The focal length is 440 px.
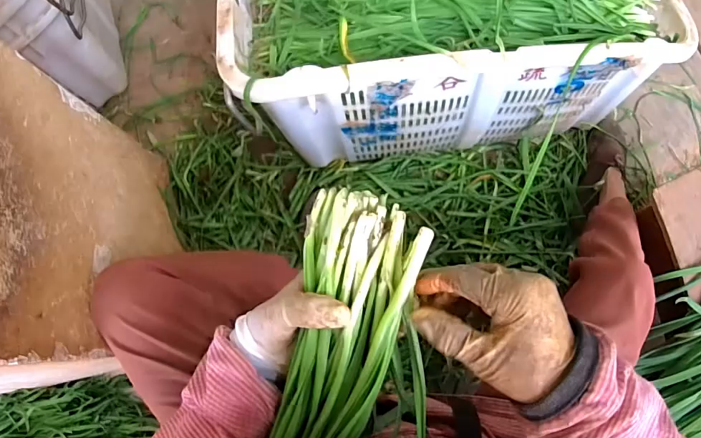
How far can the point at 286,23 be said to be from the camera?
0.592 metres

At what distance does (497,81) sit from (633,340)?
363 mm

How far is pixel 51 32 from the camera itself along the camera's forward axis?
0.636m

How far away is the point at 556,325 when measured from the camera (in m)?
0.231

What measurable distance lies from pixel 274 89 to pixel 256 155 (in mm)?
390

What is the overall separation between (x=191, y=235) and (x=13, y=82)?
1.487 feet

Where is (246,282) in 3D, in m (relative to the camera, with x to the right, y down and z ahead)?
(-0.134, 0.081, 0.551)

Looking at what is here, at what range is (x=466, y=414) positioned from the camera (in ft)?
1.331

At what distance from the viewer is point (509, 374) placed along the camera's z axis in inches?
9.15

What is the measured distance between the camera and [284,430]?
11.58 inches

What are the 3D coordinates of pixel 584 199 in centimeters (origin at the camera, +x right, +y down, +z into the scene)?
(43.4, -3.9, 73.2)

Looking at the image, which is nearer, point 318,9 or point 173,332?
point 173,332

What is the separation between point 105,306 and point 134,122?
651 mm

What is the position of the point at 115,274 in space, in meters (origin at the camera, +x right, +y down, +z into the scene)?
(-0.246, 0.056, 0.410)

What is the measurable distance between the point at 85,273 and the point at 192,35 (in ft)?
2.346

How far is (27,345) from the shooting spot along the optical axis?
0.965ft

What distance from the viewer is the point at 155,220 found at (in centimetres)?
69.0

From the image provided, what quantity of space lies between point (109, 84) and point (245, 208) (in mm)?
469

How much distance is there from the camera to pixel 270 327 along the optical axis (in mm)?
303
